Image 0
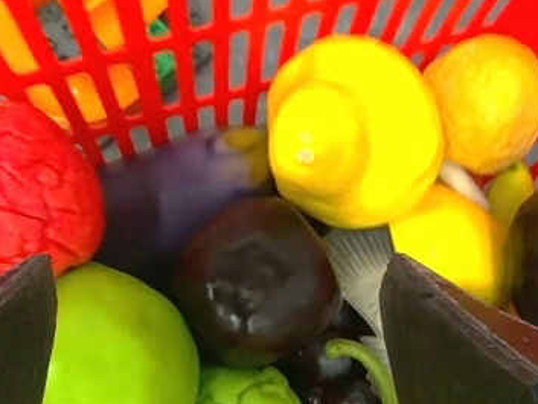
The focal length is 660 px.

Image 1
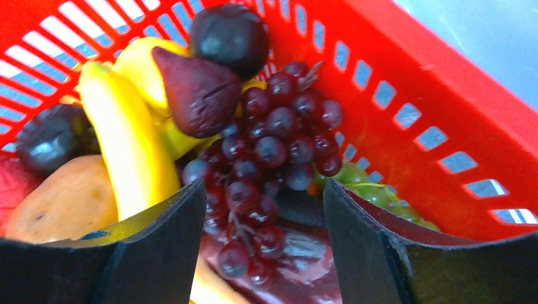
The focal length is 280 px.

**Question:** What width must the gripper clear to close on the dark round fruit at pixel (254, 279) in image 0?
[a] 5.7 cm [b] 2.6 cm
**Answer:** a

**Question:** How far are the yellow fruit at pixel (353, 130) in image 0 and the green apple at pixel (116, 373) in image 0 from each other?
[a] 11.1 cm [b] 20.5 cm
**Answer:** a

